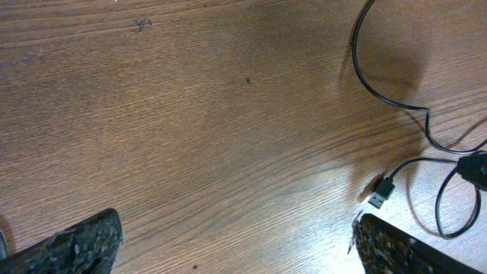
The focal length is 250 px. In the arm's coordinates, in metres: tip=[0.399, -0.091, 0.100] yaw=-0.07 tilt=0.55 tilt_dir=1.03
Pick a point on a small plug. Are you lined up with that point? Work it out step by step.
Small plug: pixel (383, 191)
Where the gripper would land: (206, 181)
Error right in the image ≈ 0.173 m
Error up in the image ≈ -0.014 m
Image right, in the arm's axes = (cos(yaw), sin(yaw)) = (cos(-0.07), sin(-0.07)) = (0.998, -0.070)
Image up, in the arm's axes = (-sin(yaw), cos(yaw)) = (0.070, 0.998)
Move = error right × image right + error up × image up = 0.173 × (0.998, -0.070) + (-0.014) × (0.070, 0.998) = (0.172, -0.026) m
New position = tip + move = (0.399, -0.091) + (0.172, -0.026) = (0.571, -0.117) m
Distance to move = √(0.172² + (-0.026)²) = 0.174 m
Lined up (within 0.02 m)? 0.174 ≥ 0.02, so no
